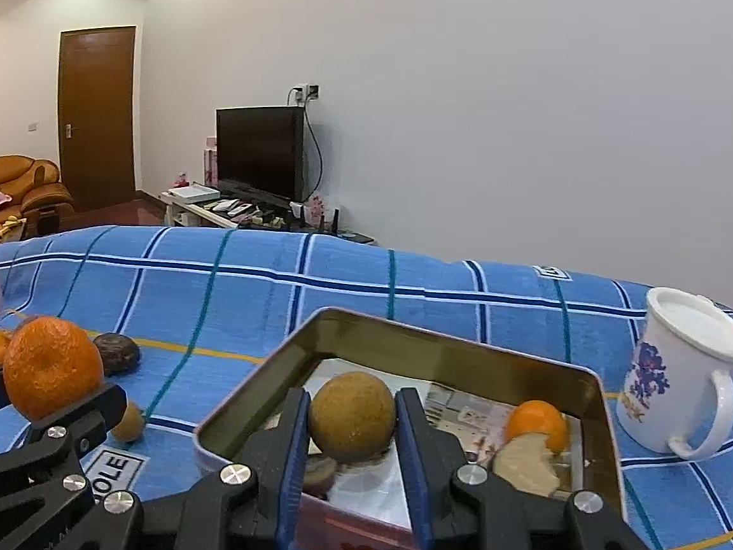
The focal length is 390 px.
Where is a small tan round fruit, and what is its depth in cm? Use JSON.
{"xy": [352, 416], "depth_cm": 10.5}
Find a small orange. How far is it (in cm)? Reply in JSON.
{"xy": [536, 416], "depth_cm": 20.3}
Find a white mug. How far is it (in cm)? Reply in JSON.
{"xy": [678, 384], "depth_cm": 18.3}
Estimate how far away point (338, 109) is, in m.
1.594
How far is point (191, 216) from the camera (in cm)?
214.3
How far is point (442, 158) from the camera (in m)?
1.314
